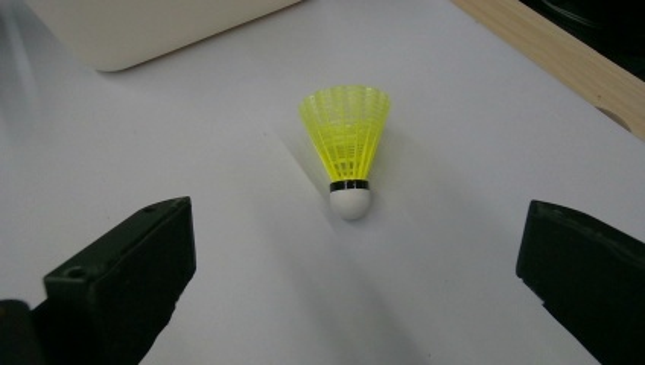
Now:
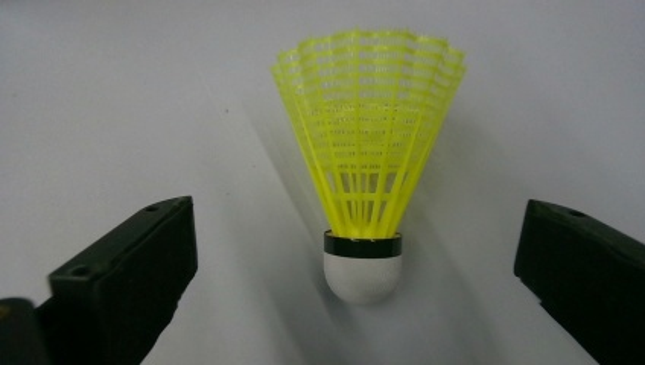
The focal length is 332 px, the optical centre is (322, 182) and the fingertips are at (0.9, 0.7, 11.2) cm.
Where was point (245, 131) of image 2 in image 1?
[278, 144]
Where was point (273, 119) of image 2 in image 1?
[293, 137]
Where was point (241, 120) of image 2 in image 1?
[274, 139]
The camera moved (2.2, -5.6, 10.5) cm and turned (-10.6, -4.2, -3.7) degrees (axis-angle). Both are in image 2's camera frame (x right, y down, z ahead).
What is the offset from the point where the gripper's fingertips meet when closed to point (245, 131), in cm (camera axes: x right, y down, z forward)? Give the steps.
In image 1: (278, 144)
Lens distortion: small
Corrected for the turn = (278, 144) rotated by (10.6, 4.2, 3.7) degrees = (306, 78)
Disparity in x = 306 - 245 = 61 px
Pixels from centre = 306 - 322 = -16 px
Depth = (focal length × move right - pixels from centre × move ahead) / disparity = (332 × 2.2 - (-16) × 10.5) / 61 = (730.4 - (-168)) / 61 = 898.4 / 61 = 14.7 cm
Right of the camera = (x - centre x) × depth / focal length = (245 - 322) × 14.7 / 332 = -3.4 cm
Down from the camera = (y - centre y) × depth / focal length = (131 - 182) × 14.7 / 332 = -2.3 cm
From the fingertips = (right, down, depth) - fingertips = (-3.4, -2.3, 14.7) - (0.9, 0.7, 11.2) = (-4.3, -3.0, 3.5) cm
Between the fingers? no
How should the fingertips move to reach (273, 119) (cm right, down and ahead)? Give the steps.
In image 1: (293, 137)
Lens distortion: small
Corrected for the turn = (293, 137) rotated by (10.6, 4.2, 3.7) degrees = (322, 71)
Disparity in x = 322 - 273 = 49 px
Pixels from centre = 322 - 322 = 0 px
Depth = (focal length × move right - pixels from centre × move ahead) / disparity = (332 × 2.2 - 0 × 10.5) / 49 = (730.4 - 0) / 49 = 730.4 / 49 = 14.9 cm
Right of the camera = (x - centre x) × depth / focal length = (273 - 322) × 14.9 / 332 = -2.2 cm
Down from the camera = (y - centre y) × depth / focal length = (119 - 182) × 14.9 / 332 = -2.8 cm
From the fingertips = (right, down, depth) - fingertips = (-2.2, -2.8, 14.9) - (0.9, 0.7, 11.2) = (-3.1, -3.5, 3.7) cm
Between the fingers? no
